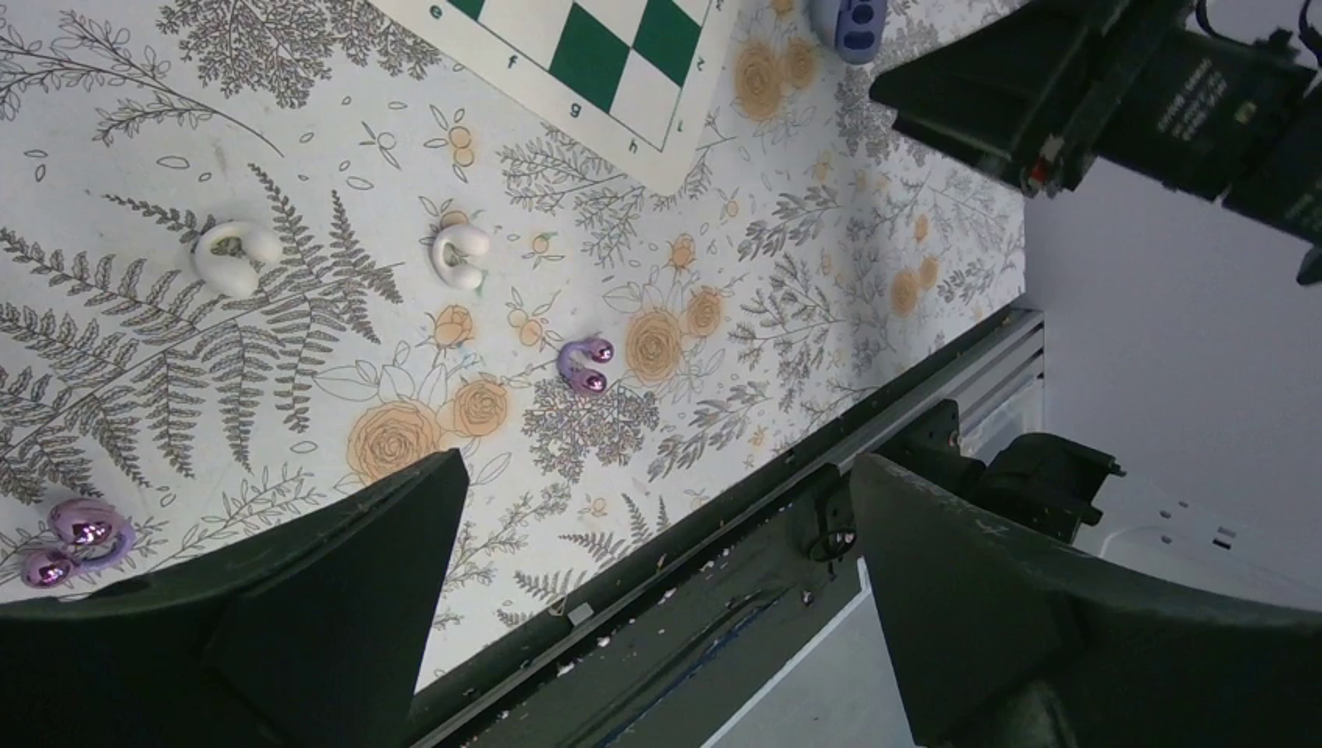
If the robot must leave behind whichever item appears nearer the bottom of the photo, which of the purple earbud located at (89, 525) or the white earbud located at (226, 271) does it take?
the white earbud

Which side of centre, right or left, is the only one the white earbud located at (226, 271) is absent from?
right

If the robot kept only the right half of the image, would the white earbud located at (226, 271) still be visible?
no

